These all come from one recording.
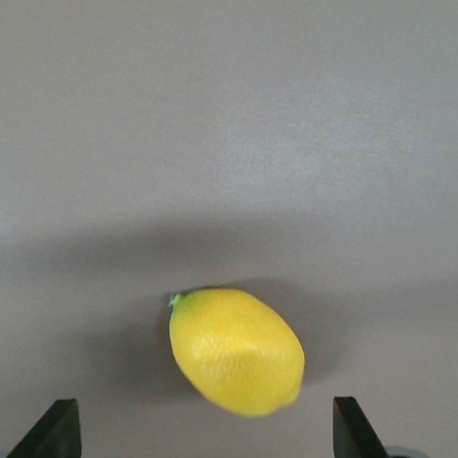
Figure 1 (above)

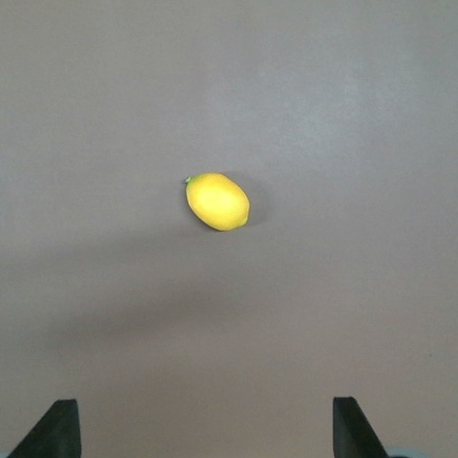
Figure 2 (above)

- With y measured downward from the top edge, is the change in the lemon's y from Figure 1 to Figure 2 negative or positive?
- negative
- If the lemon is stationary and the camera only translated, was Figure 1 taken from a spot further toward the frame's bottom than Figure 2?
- no
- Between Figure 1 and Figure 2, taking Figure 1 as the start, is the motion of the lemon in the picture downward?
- no
